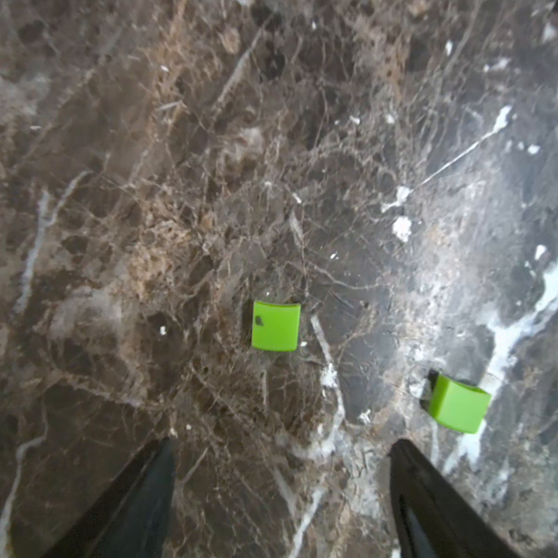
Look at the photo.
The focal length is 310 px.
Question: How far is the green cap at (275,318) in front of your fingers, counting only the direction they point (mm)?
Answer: Something like 39mm.

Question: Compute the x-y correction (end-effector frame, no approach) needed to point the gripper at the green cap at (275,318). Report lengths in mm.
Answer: 1mm left and 21mm up to line up with the green cap at (275,318).

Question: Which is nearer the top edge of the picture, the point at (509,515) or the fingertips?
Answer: The fingertips are closer to the top edge than the point at (509,515).

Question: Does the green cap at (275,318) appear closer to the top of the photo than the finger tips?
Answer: Yes.

